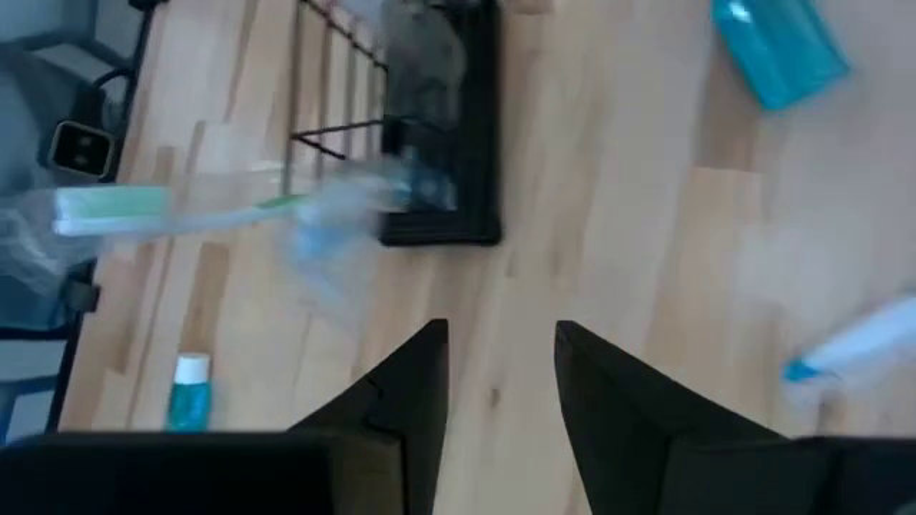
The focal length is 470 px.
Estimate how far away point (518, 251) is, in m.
0.28
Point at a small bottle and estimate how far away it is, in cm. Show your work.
Location: (189, 402)
Endpoints: (171, 391), (210, 394)
Apparent size = sqrt((210 - 171)**2 + (394 - 391)**2) = 39 px
Real size ~ 2.8 cm
Distance from the camera = focal length * real size / apparent size = 470 * 2.8 / 39 = 33.7 cm
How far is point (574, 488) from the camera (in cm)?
24.9
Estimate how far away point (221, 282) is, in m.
0.38
